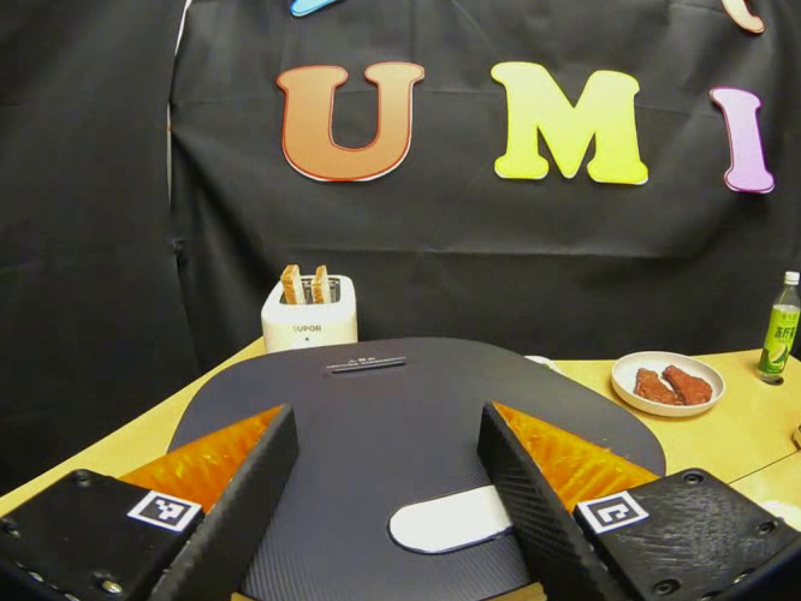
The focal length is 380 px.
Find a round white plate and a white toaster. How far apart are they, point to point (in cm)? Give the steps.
Round white plate: pixel (665, 381), depth ≈ 47.1 cm
White toaster: pixel (309, 319), depth ≈ 44.0 cm
Gap in the image plane ≈ 54.6 cm
Depth gap = 47.1 - 44.0 = 3.1 cm
Straight-line distance = √(gap in the image plane² + depth gap²) = √(54.6² + 3.1²) = 54.7 cm
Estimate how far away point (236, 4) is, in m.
0.673
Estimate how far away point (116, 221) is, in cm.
62.5
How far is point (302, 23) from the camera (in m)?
0.675
